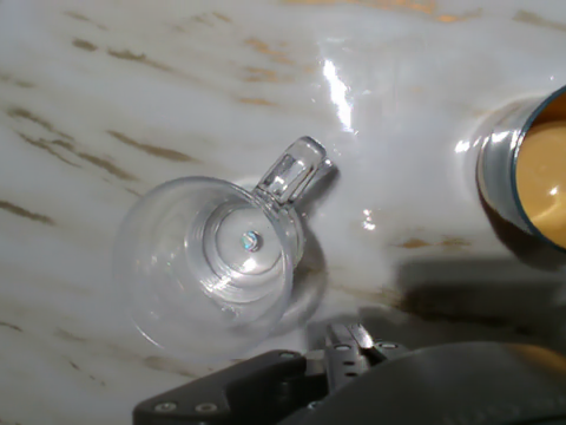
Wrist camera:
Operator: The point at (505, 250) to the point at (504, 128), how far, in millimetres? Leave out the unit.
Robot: 95
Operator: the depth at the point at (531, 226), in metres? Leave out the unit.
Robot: 0.252
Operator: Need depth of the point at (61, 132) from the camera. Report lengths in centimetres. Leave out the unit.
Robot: 40.2
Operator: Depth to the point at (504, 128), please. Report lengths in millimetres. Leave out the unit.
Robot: 298
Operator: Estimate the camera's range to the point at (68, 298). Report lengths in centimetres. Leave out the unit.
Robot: 41.2
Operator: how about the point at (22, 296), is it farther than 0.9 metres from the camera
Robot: No.
